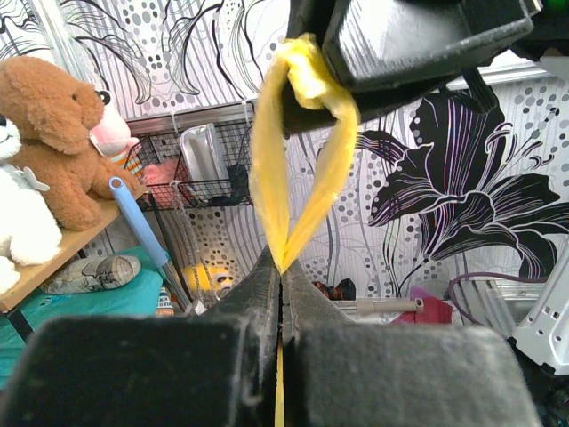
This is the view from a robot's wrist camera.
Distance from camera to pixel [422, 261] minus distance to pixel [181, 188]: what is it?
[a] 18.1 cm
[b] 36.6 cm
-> [a] 18.1 cm
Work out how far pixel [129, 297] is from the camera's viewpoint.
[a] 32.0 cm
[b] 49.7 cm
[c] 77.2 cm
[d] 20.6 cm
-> [b] 49.7 cm
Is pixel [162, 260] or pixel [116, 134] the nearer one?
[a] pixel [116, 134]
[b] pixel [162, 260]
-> [b] pixel [162, 260]
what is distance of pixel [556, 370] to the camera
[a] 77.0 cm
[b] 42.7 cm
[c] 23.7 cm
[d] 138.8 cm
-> [b] 42.7 cm
